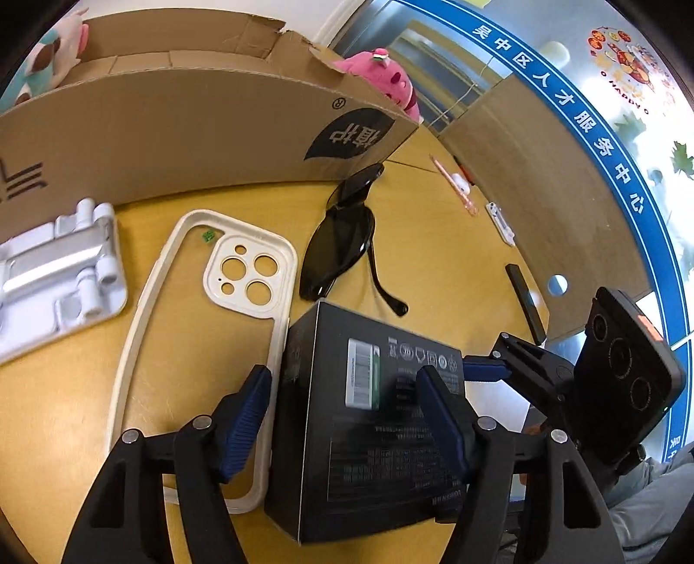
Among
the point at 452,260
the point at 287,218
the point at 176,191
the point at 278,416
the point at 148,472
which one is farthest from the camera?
the point at 452,260

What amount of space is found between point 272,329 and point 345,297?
6.0cm

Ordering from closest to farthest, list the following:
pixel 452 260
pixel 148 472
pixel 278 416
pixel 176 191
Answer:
pixel 148 472 < pixel 278 416 < pixel 176 191 < pixel 452 260

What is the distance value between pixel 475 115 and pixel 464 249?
52.1 centimetres

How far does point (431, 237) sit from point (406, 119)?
5.81 inches

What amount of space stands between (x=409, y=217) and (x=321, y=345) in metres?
0.23

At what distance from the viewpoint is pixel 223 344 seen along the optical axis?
125mm

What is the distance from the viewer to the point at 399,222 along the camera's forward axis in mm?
271

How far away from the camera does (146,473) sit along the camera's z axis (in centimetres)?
5.0

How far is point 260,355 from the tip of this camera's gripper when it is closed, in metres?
0.04

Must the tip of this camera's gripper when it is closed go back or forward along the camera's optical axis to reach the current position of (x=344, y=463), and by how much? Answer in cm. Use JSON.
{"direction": "back", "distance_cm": 4.1}

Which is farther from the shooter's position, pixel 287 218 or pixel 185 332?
pixel 287 218

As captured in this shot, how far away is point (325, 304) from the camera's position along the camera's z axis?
4.65 inches

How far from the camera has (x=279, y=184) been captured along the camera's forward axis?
197 millimetres

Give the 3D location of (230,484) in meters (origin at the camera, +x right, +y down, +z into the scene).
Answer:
(-0.053, 0.088, 0.095)

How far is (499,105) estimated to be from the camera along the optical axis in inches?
18.98

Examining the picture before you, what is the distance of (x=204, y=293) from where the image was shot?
129mm

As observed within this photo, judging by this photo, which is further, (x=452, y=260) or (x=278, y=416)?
(x=452, y=260)

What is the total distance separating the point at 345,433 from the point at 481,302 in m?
0.28

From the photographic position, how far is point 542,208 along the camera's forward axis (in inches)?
19.87

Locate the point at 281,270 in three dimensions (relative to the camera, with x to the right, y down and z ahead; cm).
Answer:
(-3.9, -1.7, 16.3)

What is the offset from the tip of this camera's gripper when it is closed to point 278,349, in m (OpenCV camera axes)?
(-0.034, -0.008, 0.006)

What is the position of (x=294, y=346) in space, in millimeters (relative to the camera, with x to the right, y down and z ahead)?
(-24, 24, 127)

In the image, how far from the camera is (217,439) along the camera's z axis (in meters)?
0.07

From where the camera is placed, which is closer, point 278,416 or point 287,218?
point 278,416

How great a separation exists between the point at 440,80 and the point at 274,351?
34.42 inches

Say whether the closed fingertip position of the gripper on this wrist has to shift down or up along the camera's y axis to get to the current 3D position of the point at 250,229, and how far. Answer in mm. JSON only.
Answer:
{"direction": "up", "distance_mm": 78}
